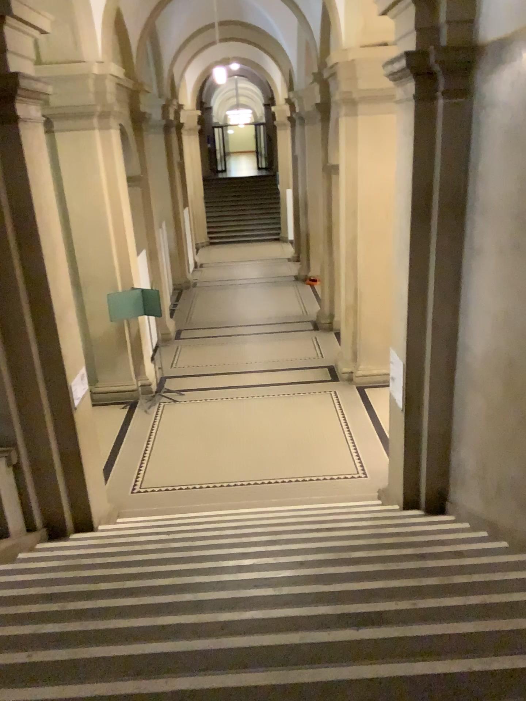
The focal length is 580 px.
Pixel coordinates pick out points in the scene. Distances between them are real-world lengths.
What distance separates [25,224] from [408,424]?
3489mm

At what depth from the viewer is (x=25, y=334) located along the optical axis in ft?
15.1

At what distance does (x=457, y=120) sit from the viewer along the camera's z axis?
4.05 metres

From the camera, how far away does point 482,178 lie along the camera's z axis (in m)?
3.88

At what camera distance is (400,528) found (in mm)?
4312

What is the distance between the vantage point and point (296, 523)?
15.6 feet

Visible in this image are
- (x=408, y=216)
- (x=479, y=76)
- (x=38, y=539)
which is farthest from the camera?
(x=38, y=539)

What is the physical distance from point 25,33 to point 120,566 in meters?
3.90

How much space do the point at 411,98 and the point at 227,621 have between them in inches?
146

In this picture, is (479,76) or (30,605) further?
(479,76)

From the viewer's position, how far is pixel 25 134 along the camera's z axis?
486cm

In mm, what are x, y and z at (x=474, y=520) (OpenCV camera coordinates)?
(1561, 1307, 4273)

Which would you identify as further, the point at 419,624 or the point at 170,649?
the point at 419,624

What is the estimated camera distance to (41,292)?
183 inches

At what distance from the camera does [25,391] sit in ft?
15.4

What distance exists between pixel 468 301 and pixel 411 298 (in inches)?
19.8

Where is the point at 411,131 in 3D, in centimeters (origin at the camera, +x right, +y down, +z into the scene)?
(112, -159, 437)

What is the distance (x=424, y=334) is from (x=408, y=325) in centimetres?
14

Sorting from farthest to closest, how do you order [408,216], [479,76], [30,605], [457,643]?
[408,216], [479,76], [30,605], [457,643]

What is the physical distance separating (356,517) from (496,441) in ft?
4.98

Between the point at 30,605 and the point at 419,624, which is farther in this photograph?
the point at 30,605

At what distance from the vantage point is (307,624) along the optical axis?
251cm

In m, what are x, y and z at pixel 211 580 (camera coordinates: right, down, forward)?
(-0.29, 1.35, 3.31)
